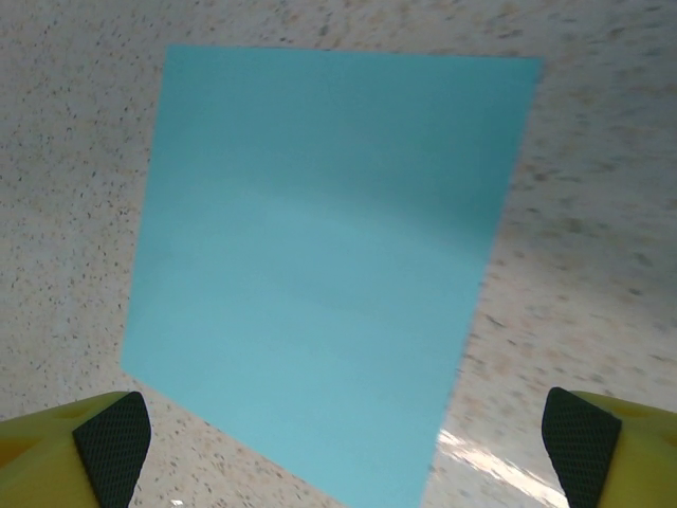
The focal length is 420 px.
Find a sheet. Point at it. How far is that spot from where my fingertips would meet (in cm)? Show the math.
Where the fingertips would meet: at (346, 412), depth ≈ 9.3 cm
Sheet: at (328, 243), depth ≈ 18.6 cm
Forward = object depth - fingertip depth = 18.6 - 9.3 = 9.3 cm
Right of the fingertips ≈ -0.7 cm
Down from the fingertips ≈ -4.1 cm
Total distance = sqrt(forward^2 + right^2 + down^2) = sqrt(9.3^2 + (-0.7)^2 + (-4.1)^2) = 10.2 cm
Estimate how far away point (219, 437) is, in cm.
22.1
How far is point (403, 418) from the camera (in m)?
0.17
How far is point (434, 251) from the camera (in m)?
0.16
